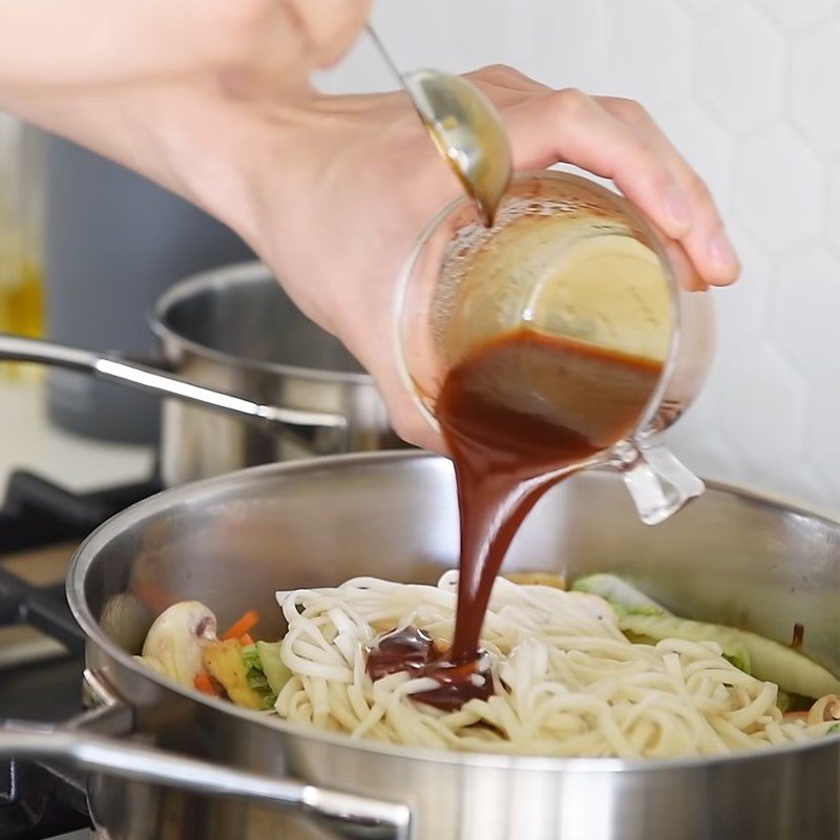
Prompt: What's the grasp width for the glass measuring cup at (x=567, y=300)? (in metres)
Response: 0.087 m

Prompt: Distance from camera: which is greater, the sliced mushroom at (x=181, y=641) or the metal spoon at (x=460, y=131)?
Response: the sliced mushroom

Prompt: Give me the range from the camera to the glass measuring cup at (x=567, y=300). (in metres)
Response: 0.733 m

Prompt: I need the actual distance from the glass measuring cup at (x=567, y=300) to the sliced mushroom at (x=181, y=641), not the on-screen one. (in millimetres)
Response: 163 mm

